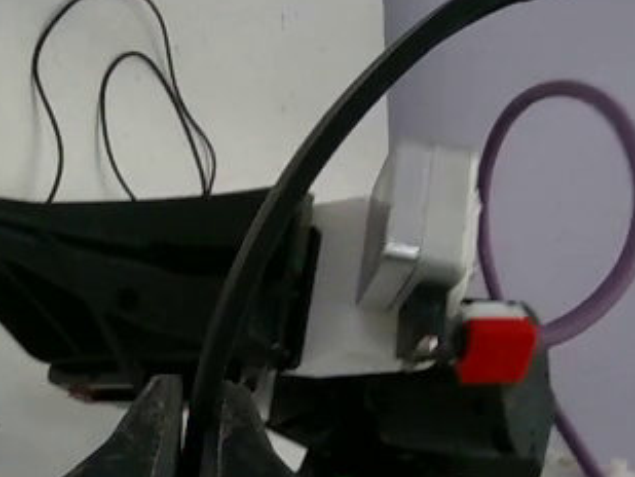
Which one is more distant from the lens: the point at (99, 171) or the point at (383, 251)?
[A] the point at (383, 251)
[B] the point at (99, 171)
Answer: B
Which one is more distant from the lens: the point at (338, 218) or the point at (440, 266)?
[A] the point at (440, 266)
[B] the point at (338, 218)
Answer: B
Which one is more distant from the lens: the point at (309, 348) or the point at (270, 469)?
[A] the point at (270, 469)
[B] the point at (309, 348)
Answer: B
